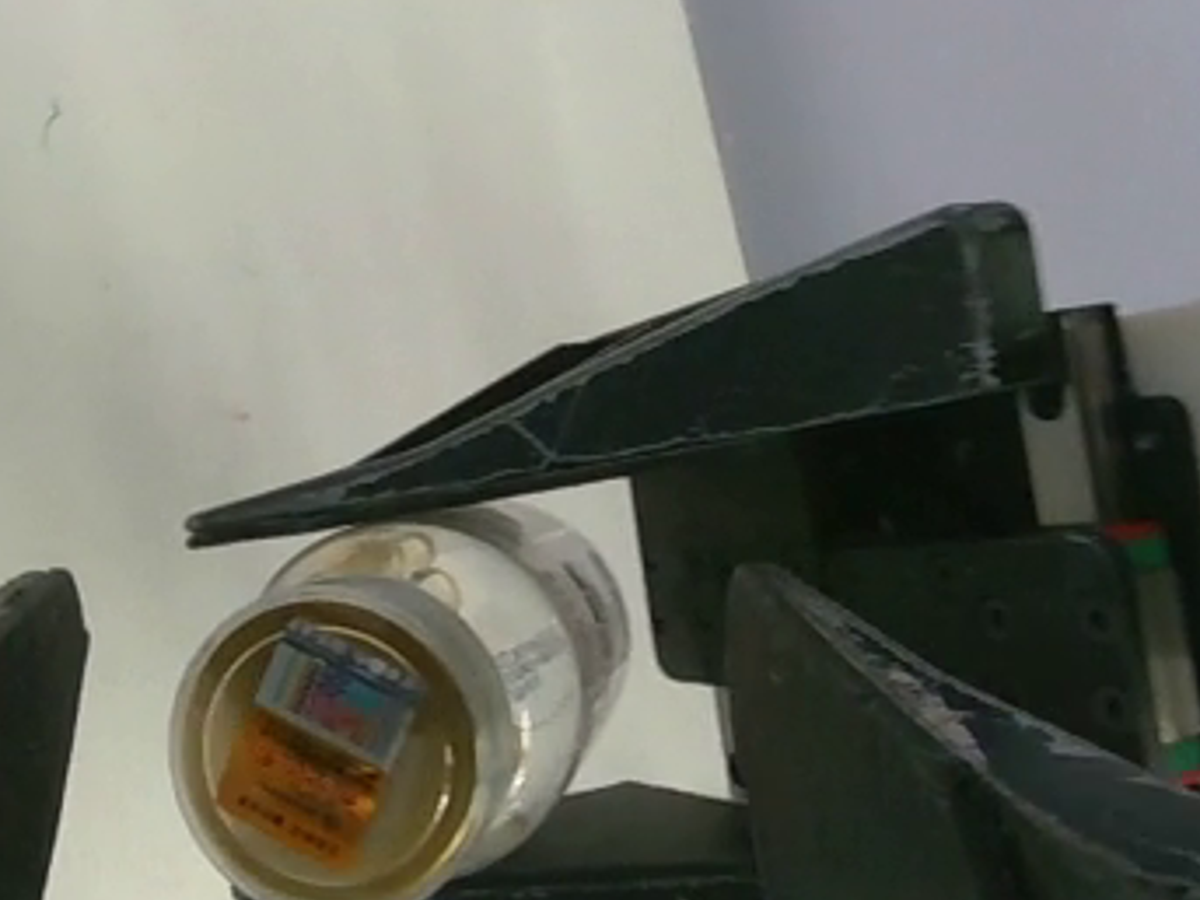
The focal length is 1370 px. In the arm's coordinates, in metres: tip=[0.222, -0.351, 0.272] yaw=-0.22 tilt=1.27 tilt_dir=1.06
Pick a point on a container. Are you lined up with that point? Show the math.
Container: pixel (393, 716)
Where the gripper would land if lowered straight down: (324, 613)
Gap right in the image ≈ 0.007 m
Gap up in the image ≈ -0.012 m
Image right, in the arm's axes = (cos(yaw), sin(yaw)) = (cos(-0.22), sin(-0.22)) = (0.976, -0.218)
Image up, in the arm's axes = (-sin(yaw), cos(yaw)) = (0.218, 0.976)
Move = gap right × image right + gap up × image up = 0.007 × (0.976, -0.218) + (-0.012) × (0.218, 0.976) = (0.004, -0.013) m
Target = tip + move = (0.222, -0.351) + (0.004, -0.013) = (0.226, -0.364) m
Distance to move = √(0.004² + (-0.013)²) = 0.014 m
Lined up (within 0.02 m)? 0.014 < 0.02, so yes
